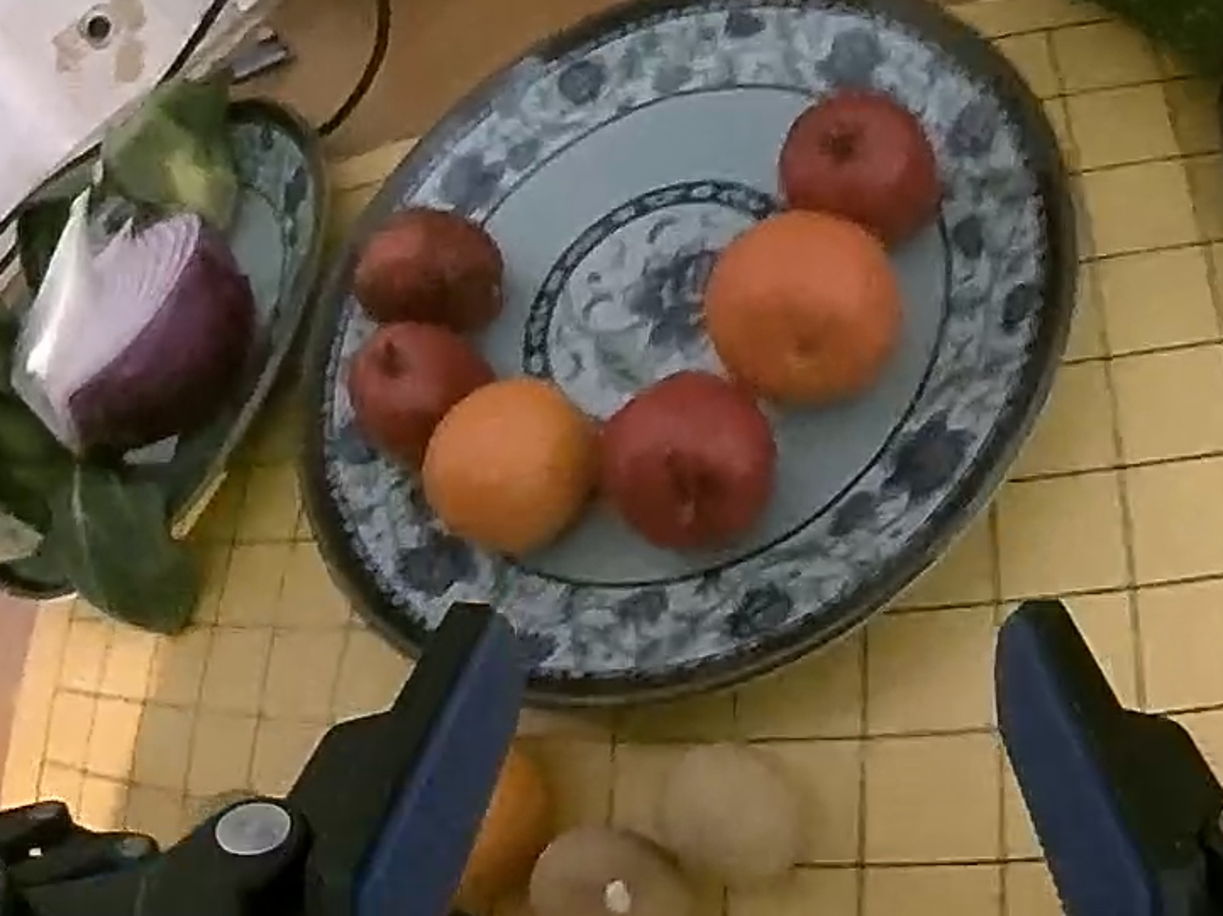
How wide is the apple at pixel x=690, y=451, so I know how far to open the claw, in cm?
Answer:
Around 3cm across.
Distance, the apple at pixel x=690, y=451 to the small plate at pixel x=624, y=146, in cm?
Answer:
About 11cm, straight-line.
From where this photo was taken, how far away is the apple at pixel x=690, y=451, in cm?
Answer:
Close to 17cm.
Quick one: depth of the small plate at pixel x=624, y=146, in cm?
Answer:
The small plate at pixel x=624, y=146 sits about 26cm away.
